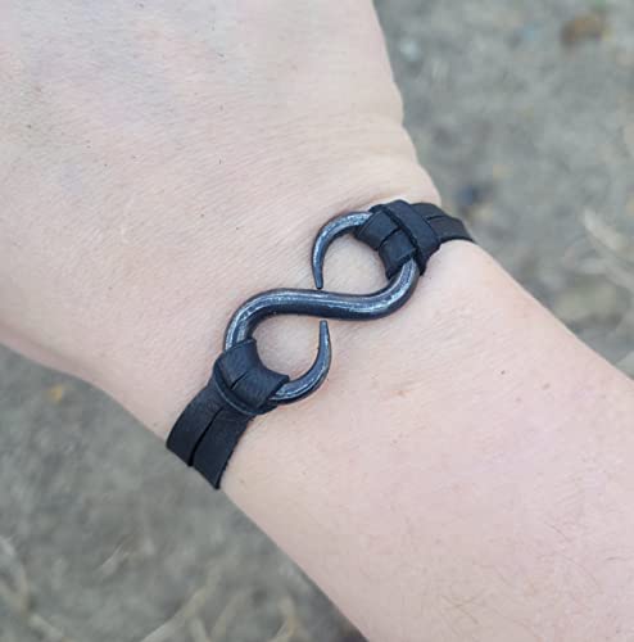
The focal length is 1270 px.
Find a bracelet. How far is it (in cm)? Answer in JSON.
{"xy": [272, 388], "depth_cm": 19.1}
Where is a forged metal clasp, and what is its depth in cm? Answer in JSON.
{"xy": [322, 307], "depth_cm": 19.6}
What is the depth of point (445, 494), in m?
0.193
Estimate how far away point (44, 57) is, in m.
0.207
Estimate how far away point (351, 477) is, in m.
0.197
